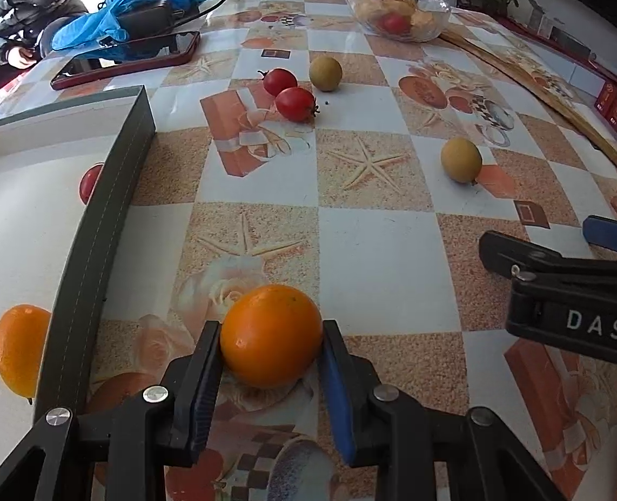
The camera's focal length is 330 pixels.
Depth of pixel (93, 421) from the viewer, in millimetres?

61

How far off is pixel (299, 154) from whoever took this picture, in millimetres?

187

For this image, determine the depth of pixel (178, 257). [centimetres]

14.5

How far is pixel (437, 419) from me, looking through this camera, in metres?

0.073

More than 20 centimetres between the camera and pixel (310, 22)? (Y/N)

Y

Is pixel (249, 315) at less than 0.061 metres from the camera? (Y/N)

N

